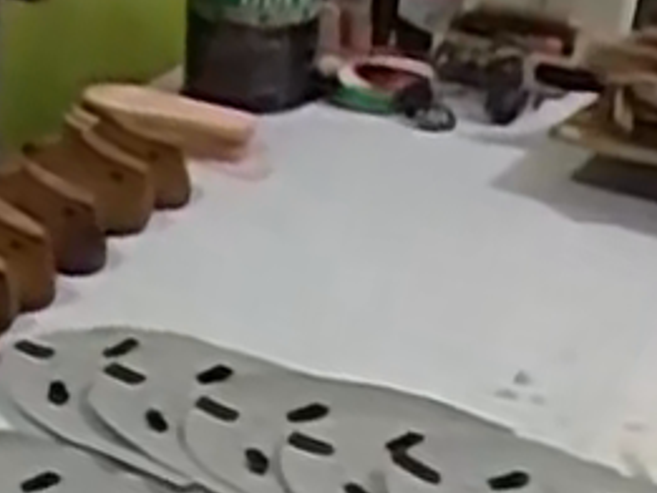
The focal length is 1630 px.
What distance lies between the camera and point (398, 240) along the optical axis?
118.1 centimetres

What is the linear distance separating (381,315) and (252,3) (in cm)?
28.4

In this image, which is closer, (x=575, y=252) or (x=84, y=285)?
(x=84, y=285)

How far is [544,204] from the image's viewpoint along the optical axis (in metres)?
1.190

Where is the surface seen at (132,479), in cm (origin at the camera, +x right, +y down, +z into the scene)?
(-10.2, 12.1, 84.0)

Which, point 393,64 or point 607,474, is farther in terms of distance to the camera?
point 393,64

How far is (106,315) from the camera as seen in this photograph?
103.8 cm

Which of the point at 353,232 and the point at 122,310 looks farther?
the point at 353,232

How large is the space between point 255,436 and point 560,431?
0.169 meters

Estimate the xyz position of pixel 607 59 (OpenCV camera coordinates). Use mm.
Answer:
(217, -146, 1283)

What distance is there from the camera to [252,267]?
1177 millimetres

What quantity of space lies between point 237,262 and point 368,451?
0.311 m

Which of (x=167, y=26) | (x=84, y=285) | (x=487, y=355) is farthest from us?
(x=167, y=26)

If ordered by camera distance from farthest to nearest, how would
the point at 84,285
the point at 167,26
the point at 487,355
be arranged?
1. the point at 167,26
2. the point at 487,355
3. the point at 84,285

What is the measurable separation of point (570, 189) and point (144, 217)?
32.1cm

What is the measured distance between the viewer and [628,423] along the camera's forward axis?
3.106 ft

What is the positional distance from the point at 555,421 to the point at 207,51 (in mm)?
534

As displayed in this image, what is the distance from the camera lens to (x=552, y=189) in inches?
48.07

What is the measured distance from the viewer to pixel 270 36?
1285 millimetres

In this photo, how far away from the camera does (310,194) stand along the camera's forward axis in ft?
3.971

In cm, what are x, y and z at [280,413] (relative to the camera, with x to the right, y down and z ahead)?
(-2.7, 9.3, 90.0)

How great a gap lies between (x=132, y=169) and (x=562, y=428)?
0.355m

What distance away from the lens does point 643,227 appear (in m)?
1.183
